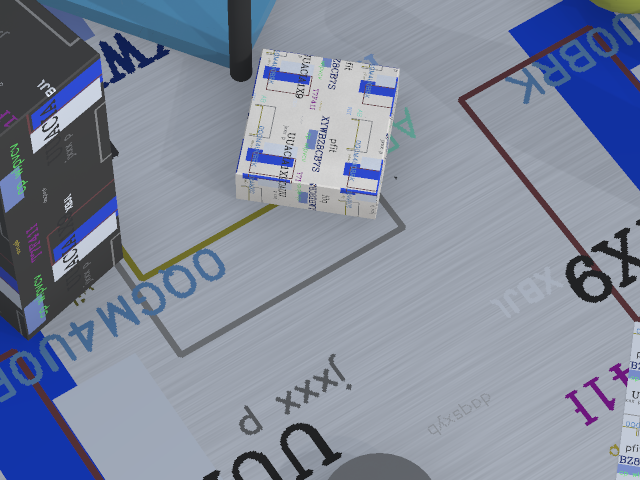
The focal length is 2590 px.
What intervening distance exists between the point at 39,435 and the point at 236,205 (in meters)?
0.171

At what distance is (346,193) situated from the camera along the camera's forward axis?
1.393 meters

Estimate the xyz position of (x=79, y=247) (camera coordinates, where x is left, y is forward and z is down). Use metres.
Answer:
(0.125, 1.347, 0.004)

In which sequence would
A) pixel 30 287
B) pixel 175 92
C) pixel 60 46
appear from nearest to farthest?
pixel 60 46 < pixel 30 287 < pixel 175 92

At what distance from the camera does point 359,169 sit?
1396mm

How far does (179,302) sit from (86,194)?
0.104 metres

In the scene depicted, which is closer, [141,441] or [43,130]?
[43,130]

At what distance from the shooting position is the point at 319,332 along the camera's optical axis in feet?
4.526

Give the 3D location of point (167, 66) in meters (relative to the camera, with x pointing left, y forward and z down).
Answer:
(0.086, 1.459, -0.098)

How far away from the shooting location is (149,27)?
4.779ft

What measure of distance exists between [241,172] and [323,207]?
0.051m

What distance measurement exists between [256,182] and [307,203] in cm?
3.2

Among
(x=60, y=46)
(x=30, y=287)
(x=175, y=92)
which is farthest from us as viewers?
(x=175, y=92)

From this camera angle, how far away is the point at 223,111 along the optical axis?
1.445m

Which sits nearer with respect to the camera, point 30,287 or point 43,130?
point 43,130

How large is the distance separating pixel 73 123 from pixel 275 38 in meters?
0.247

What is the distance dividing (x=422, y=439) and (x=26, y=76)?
0.968 feet

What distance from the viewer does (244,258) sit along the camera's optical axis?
4.595ft

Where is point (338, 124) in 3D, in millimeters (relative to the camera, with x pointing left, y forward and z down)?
(-10, 1409, -63)

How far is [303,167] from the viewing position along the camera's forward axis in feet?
4.579

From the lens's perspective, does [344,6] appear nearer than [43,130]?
No

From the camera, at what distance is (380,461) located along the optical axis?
1323 mm

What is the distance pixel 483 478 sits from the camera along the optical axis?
4.395 ft
